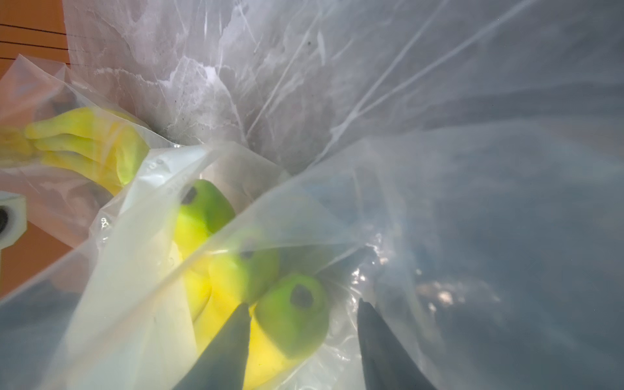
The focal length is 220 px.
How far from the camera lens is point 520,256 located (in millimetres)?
65

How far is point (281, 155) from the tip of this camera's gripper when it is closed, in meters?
0.073

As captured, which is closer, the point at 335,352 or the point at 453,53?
the point at 453,53

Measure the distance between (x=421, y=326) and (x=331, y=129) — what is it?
0.086 meters

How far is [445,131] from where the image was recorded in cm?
6.8

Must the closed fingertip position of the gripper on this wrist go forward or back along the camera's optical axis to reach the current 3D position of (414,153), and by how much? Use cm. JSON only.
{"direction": "back", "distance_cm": 2.0}

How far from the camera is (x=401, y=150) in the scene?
0.078m

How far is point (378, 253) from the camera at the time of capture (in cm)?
9.5

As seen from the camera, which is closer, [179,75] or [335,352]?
[335,352]

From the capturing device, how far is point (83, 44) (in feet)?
1.086

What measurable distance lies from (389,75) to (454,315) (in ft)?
0.277

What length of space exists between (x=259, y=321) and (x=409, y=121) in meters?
0.095

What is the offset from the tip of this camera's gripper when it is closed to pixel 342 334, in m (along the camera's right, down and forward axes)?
(0.020, 0.023, 0.025)

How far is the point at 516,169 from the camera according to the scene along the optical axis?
0.060m

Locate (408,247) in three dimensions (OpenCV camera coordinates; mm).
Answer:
(41, 21, 86)

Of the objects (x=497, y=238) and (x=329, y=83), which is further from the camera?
(x=329, y=83)

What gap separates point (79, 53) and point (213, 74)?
1.351ft

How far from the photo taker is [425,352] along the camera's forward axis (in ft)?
0.306

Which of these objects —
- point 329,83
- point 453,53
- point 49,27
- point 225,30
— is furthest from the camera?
point 49,27

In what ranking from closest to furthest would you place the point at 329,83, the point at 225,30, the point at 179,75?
the point at 329,83 < the point at 225,30 < the point at 179,75

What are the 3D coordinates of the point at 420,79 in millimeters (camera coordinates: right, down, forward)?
(36, -33, 69)

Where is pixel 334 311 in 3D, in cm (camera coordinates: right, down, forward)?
(1.6, 6.1, 11.7)

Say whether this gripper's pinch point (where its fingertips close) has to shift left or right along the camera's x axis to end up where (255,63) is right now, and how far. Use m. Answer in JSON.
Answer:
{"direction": "left", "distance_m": 0.026}

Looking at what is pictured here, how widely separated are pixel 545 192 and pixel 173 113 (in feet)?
0.756

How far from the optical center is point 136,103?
24.3 cm

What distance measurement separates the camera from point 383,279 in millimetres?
97

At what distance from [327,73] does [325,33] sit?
13 millimetres
